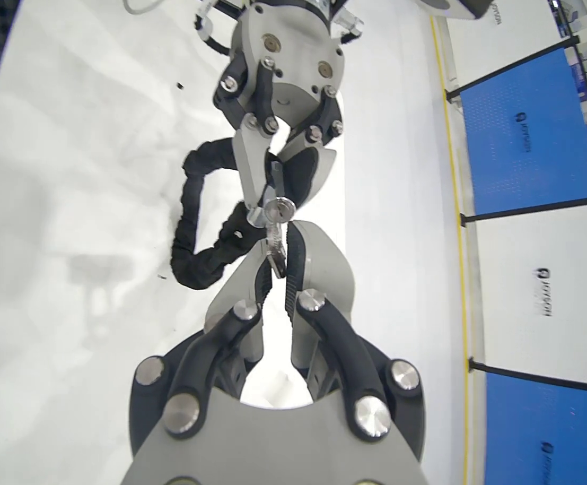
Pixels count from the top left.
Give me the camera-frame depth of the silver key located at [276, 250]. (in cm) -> Around 11.6 cm
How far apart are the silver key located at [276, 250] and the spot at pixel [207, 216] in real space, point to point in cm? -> Around 31.2 cm
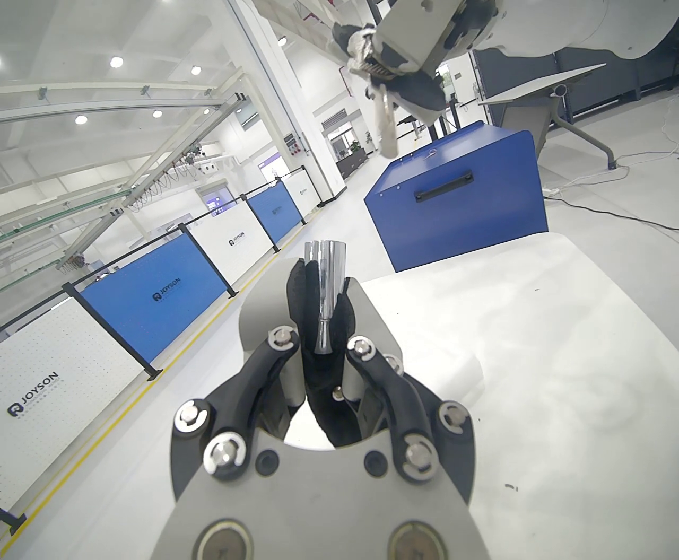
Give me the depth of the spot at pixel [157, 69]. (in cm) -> Around 434.0 cm
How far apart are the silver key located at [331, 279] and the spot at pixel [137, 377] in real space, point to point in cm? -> Around 332.4 cm
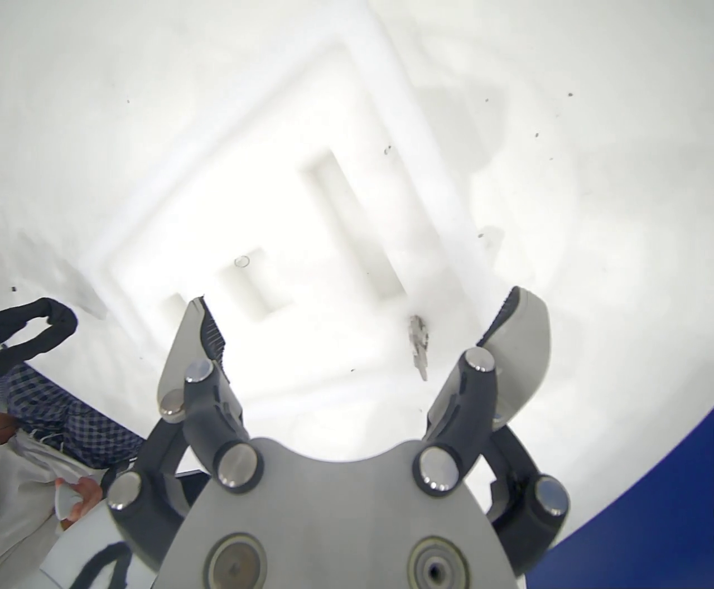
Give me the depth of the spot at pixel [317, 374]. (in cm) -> Around 25.2 cm
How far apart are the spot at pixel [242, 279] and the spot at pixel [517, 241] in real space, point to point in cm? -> Around 21.0 cm
